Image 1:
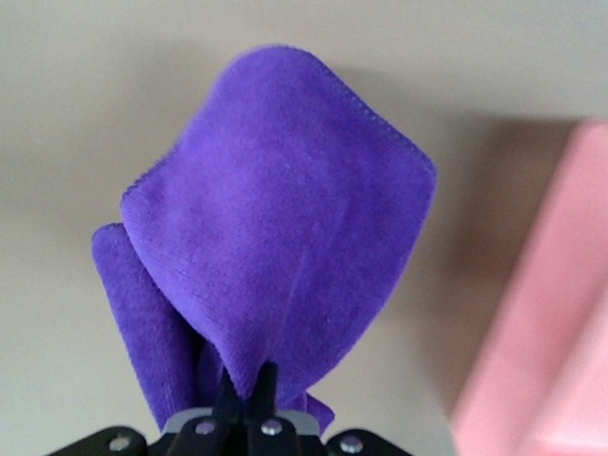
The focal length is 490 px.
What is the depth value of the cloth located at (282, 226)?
167 millimetres
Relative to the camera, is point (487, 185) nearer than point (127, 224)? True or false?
false
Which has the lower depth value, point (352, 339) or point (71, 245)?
point (352, 339)
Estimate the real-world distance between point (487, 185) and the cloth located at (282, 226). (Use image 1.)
221 millimetres
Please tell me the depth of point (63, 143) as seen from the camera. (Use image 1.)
313 millimetres
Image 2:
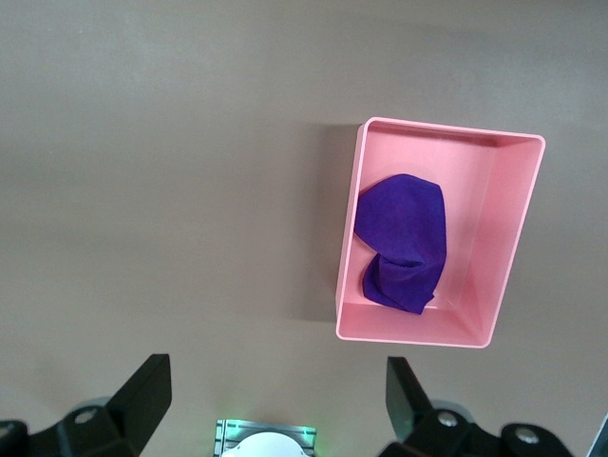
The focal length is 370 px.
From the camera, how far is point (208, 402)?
695 millimetres
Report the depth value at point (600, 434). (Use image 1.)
458 millimetres
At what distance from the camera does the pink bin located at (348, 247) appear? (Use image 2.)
510 millimetres
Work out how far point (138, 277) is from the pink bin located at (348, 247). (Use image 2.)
360 millimetres
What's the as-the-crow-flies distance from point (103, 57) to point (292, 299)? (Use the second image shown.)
468 millimetres
